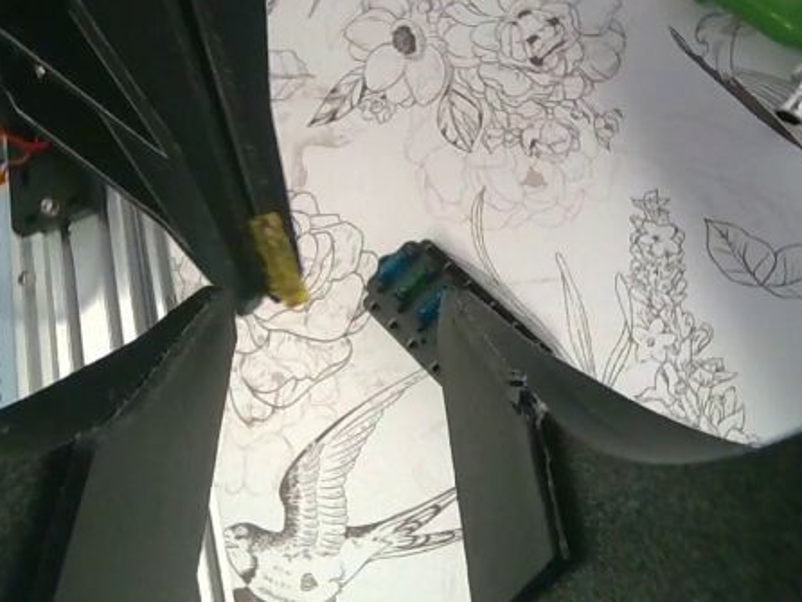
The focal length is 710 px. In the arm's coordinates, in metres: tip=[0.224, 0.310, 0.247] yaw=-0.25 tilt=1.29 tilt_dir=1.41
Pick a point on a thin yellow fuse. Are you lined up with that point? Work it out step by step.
Thin yellow fuse: pixel (286, 284)
Where the gripper would land, going straight down: (318, 303)
Error right in the image ≈ -0.005 m
Error up in the image ≈ 0.003 m
Image right, in the arm's axes = (cos(yaw), sin(yaw)) = (cos(-0.25), sin(-0.25)) = (0.969, -0.247)
Image up, in the arm's axes = (-sin(yaw), cos(yaw)) = (0.247, 0.969)
Move = error right · image right + error up · image up = -0.005 · (0.969, -0.247) + 0.003 · (0.247, 0.969) = (-0.004, 0.004) m
Target = tip + move = (0.224, 0.310) + (-0.004, 0.004) = (0.220, 0.314) m
Distance to move = √((-0.004)² + 0.004²) = 0.006 m
Lined up (within 0.02 m)? 0.006 < 0.02, so yes
